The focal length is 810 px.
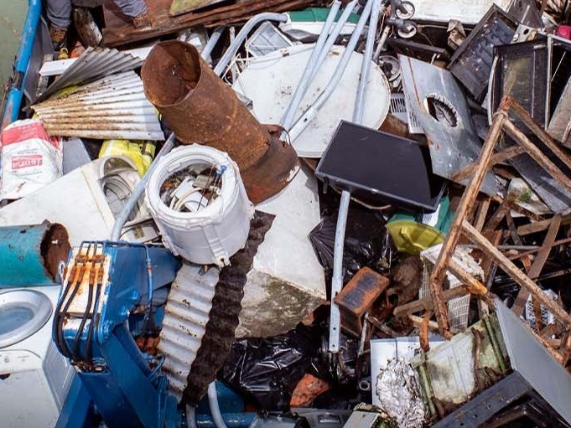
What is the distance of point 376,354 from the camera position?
4153mm

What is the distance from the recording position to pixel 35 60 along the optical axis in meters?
6.30

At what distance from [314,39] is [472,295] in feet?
7.61

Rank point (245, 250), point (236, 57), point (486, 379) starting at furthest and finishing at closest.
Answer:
point (236, 57), point (245, 250), point (486, 379)

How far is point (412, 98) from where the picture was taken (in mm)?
5224

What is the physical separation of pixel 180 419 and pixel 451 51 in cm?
303

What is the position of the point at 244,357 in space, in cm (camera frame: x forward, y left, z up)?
(473, 24, -82)

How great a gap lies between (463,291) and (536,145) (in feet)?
3.42

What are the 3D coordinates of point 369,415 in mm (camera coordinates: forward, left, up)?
(3702, -376, -902)

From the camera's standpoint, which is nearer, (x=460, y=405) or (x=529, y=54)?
(x=460, y=405)

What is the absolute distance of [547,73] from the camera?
189 inches

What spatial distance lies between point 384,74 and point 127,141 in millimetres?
1814

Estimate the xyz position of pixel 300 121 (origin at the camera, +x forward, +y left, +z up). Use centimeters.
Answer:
(515, -10, 60)

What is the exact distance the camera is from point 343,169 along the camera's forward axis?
4.85 m

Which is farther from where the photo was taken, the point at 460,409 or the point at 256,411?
the point at 256,411

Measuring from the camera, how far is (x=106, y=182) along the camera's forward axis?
16.8ft

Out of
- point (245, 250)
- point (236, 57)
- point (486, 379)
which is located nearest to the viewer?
point (486, 379)

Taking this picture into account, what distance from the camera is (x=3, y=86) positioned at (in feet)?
26.3

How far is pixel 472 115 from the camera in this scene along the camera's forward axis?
5232 mm

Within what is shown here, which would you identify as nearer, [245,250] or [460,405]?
[460,405]

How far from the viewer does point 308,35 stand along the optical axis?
18.8ft

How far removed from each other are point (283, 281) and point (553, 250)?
1.70m

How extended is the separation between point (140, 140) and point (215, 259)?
1.38 meters
